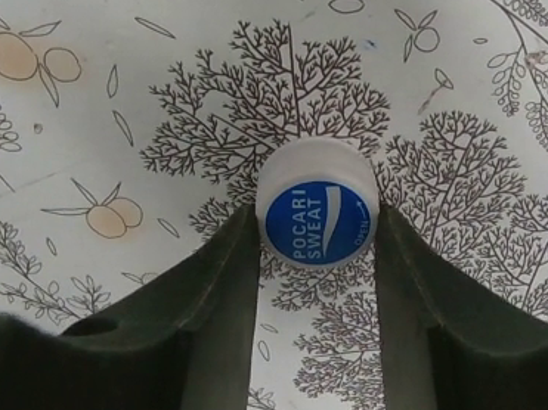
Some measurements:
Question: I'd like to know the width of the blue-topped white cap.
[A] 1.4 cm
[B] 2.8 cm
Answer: [B]

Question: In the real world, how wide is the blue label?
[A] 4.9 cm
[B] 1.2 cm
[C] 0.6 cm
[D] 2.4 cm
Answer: [D]

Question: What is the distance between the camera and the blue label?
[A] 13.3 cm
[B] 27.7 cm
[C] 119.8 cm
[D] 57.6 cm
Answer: [A]

